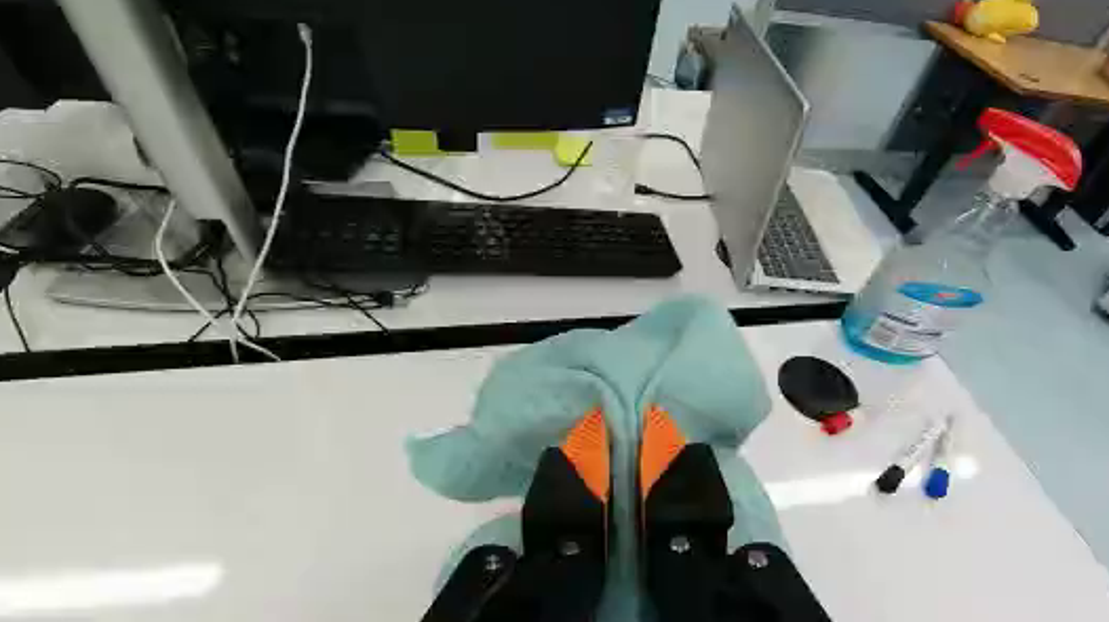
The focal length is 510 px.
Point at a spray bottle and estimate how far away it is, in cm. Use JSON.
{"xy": [939, 254], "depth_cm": 48.7}
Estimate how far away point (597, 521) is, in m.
0.123
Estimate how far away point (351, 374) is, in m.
0.456
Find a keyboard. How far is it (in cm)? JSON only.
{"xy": [477, 235], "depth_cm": 57.4}
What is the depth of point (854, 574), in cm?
41.2
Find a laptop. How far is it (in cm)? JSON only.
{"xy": [795, 232], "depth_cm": 69.0}
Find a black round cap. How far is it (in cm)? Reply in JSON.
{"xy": [816, 386], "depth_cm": 54.0}
